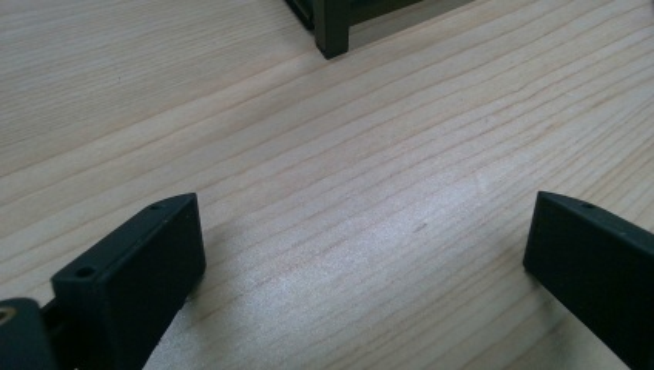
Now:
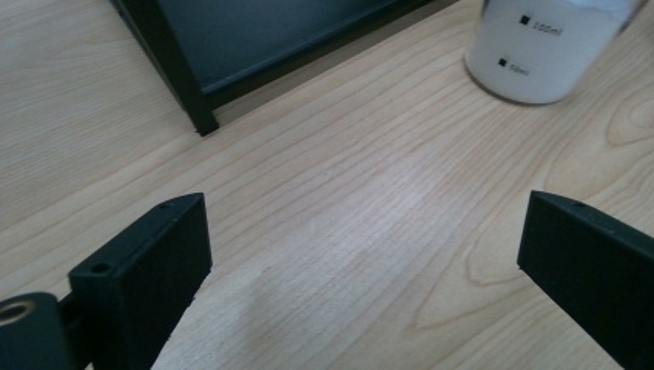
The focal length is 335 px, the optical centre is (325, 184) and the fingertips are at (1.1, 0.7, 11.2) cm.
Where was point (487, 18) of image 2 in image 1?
out of view
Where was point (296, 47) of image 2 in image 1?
out of view
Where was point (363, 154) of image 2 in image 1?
[533, 103]
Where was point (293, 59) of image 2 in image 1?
out of view
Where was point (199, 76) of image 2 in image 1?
out of view
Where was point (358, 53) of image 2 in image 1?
out of view
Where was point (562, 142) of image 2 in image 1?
out of view
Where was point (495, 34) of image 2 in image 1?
out of view
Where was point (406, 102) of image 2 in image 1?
[581, 47]
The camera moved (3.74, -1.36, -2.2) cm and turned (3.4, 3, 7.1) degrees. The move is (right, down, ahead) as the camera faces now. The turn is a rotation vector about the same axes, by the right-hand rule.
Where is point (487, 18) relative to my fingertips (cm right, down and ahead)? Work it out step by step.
In image 1: out of view, so can't triangulate
Estimated depth ≈ 12.1 cm
Right of the camera = (x - centre x) × depth / focal length = (487 - 325) × 12.1 / 335 = 5.9 cm
Down from the camera = (y - centre y) × depth / focal length = (18 - 184) × 12.1 / 335 = -6.0 cm
Offset = (right, down, depth) - fingertips = (5.9, -6.0, 12.1) - (1.1, 0.7, 11.2) = (4.8, -6.7, 0.9) cm
Between the fingers? no
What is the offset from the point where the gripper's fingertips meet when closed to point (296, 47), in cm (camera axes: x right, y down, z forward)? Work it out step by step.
In image 1: out of view, so can't triangulate
Estimated depth ≈ 13.4 cm
Right of the camera = (x - centre x) × depth / focal length = (296 - 325) × 13.4 / 335 = -1.2 cm
Down from the camera = (y - centre y) × depth / focal length = (47 - 184) × 13.4 / 335 = -5.5 cm
Offset = (right, down, depth) - fingertips = (-1.2, -5.5, 13.4) - (1.1, 0.7, 11.2) = (-2.3, -6.2, 2.2) cm
Between the fingers? no
